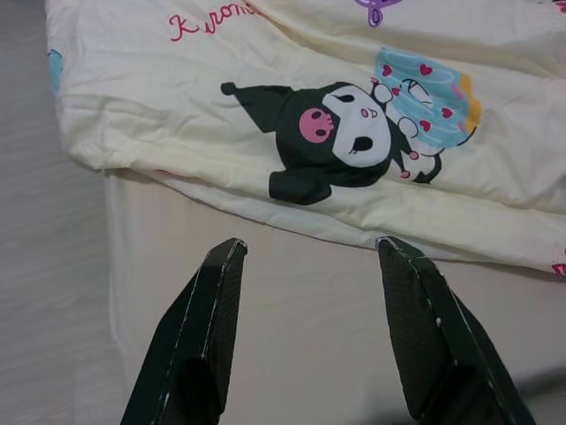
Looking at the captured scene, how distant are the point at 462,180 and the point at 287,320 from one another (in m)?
0.239

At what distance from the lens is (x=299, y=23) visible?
464 millimetres

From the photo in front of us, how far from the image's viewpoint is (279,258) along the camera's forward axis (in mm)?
407

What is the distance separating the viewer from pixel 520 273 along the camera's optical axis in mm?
374

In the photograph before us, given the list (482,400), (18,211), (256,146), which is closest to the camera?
(482,400)

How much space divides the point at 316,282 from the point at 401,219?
115 millimetres

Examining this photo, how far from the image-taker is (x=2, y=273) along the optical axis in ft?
2.945

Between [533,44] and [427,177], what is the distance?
0.201m

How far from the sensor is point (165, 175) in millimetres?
438

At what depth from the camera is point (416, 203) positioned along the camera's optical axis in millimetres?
388

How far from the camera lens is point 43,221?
0.937 m

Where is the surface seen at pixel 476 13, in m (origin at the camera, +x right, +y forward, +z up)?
(0.225, 0.426, 0.238)

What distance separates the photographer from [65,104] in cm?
47.5

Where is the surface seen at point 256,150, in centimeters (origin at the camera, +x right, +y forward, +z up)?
(-3.5, 41.4, 7.2)

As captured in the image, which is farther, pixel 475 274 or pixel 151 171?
pixel 151 171

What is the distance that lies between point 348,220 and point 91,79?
373 millimetres

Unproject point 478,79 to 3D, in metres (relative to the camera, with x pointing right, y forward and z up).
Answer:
(0.224, 0.418, 0.157)

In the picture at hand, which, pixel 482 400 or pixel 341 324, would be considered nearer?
pixel 482 400

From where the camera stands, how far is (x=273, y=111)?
1.370ft

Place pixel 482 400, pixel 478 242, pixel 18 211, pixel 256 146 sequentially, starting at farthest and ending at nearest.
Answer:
pixel 18 211 > pixel 256 146 > pixel 478 242 > pixel 482 400

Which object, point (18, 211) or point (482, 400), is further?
point (18, 211)

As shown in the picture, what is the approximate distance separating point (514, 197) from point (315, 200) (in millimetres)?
203

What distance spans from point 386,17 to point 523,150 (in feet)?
0.723
